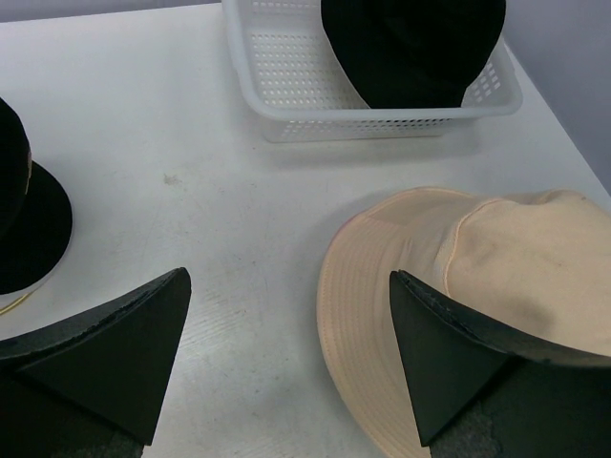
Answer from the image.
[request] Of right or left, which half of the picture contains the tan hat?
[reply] Right.
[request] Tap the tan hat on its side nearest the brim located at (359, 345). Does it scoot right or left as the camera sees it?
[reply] Right.
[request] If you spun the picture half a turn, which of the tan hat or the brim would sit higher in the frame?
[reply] The brim.
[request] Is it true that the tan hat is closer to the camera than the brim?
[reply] Yes.
